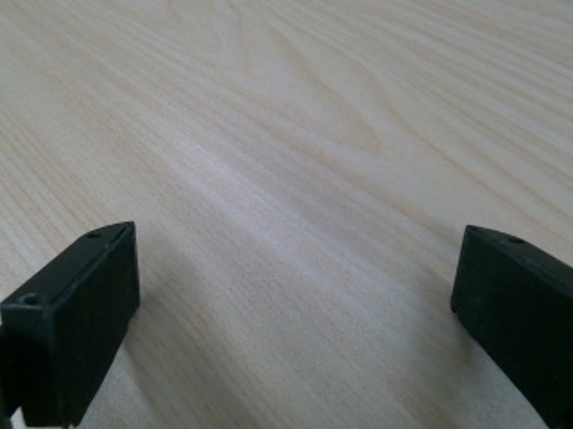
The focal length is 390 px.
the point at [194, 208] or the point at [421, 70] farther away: The point at [421, 70]
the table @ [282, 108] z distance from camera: 0.135 m
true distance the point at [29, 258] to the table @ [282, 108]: 0.091 m
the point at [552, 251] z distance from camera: 0.115 m
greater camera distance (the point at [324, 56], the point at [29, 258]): The point at [324, 56]
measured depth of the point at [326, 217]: 0.115 m
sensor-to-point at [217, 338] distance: 0.097 m
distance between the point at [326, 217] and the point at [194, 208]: 0.039 m
